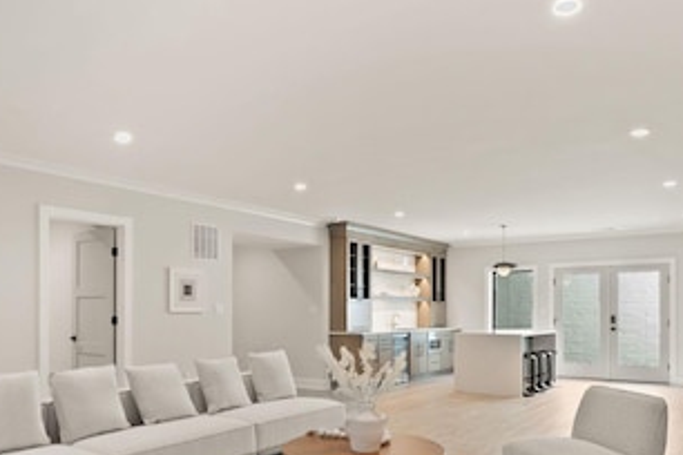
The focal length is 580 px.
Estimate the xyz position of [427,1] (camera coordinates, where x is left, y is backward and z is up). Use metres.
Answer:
(-0.37, -2.76, 0.97)

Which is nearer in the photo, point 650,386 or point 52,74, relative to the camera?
point 52,74

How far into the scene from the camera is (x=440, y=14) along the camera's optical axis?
287 centimetres

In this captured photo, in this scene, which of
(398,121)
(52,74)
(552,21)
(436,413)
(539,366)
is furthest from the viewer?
(539,366)

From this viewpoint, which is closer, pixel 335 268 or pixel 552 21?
pixel 552 21

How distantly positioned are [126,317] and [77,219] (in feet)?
3.72

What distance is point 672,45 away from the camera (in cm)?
321

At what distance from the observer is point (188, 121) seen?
4359 mm

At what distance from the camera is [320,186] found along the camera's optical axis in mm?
6587

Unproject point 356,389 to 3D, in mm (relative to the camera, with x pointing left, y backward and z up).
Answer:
(-81, -3277, -947)

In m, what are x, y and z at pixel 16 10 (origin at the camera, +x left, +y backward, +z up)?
(1.49, -2.80, 0.97)

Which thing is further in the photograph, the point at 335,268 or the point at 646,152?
the point at 335,268

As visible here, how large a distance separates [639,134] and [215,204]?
4.70 m

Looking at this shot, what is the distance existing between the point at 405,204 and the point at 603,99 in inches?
150

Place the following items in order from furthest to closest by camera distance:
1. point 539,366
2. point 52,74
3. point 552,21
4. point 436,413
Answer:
1. point 539,366
2. point 436,413
3. point 52,74
4. point 552,21

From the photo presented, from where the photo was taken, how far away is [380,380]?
326 centimetres

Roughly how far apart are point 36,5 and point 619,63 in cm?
297

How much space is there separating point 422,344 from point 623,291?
11.6 feet

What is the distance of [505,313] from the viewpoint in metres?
11.3

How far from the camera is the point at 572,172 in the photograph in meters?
5.97

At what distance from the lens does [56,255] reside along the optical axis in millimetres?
7452

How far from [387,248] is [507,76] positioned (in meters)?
6.79

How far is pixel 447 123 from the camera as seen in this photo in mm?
4457
